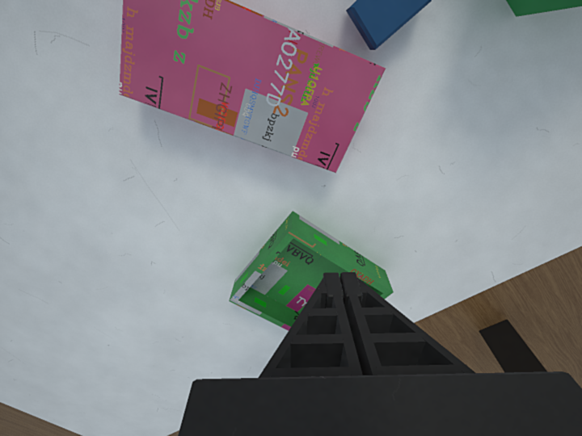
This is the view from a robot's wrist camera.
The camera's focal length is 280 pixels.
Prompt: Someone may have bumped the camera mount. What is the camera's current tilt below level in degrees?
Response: 59

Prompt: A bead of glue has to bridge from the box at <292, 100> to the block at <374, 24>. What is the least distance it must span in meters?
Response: 0.005

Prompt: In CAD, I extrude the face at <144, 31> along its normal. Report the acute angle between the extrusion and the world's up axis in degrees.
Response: 0

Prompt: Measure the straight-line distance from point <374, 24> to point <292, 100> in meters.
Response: 0.050

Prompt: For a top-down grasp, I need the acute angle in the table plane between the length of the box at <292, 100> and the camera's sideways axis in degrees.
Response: 20

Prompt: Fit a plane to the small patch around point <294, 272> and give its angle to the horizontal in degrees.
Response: 0

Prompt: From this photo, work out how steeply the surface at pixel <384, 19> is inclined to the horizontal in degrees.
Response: 0

